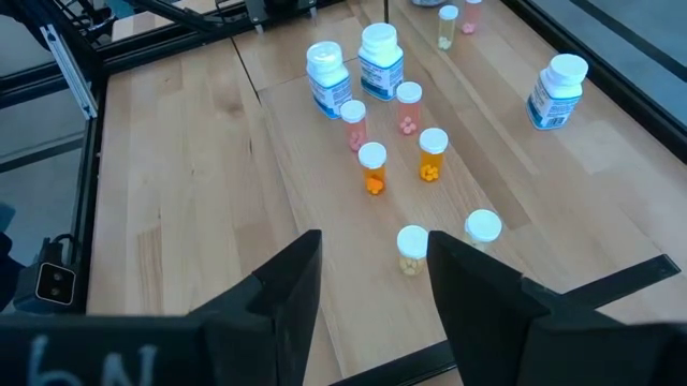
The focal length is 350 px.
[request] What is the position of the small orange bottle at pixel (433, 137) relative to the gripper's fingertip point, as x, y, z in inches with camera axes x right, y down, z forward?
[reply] (3.0, -2.8, 8.8)
